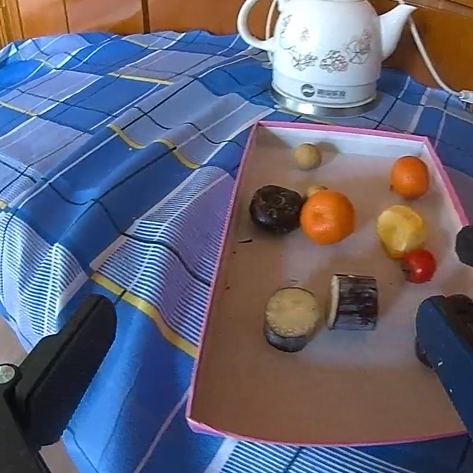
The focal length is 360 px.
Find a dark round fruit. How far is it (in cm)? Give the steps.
Location: (273, 209)
Opposite edges: (250, 203), (299, 215)
Span in the image = √((299 − 250)² + (215 − 203)²) = 50 px
True span ≈ 4.0 cm
Distance from the camera = focal length × true span ÷ span in the image = 360 × 4.0 ÷ 50 = 28.8 cm
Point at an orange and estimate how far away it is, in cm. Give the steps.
Location: (328, 217)
Opposite edges: (327, 189), (327, 244)
Span in the image = 244 − 189 = 55 px
True span ≈ 4.1 cm
Distance from the camera = focal length × true span ÷ span in the image = 360 × 4.1 ÷ 55 = 26.8 cm
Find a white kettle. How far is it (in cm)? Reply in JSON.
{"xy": [328, 47], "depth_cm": 40.5}
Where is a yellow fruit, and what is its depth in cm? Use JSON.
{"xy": [400, 227], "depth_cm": 26.6}
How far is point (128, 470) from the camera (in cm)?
14.7
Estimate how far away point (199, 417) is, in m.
0.167
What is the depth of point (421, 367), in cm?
19.6
